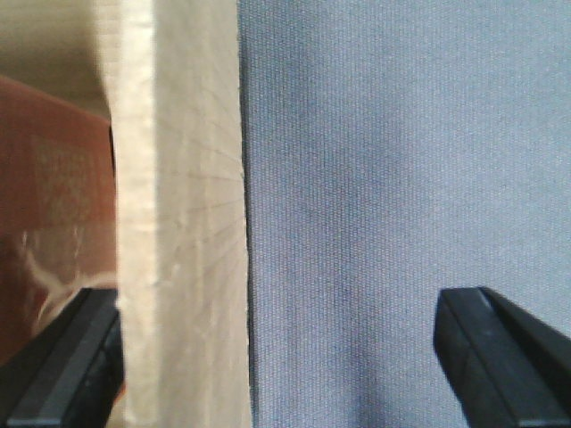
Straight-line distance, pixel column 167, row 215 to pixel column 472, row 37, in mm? 234
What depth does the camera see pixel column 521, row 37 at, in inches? 9.6
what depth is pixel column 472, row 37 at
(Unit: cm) 24.5
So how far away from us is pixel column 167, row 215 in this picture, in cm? 6.7
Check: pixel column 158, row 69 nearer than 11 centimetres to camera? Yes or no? Yes.
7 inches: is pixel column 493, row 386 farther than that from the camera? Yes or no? No.
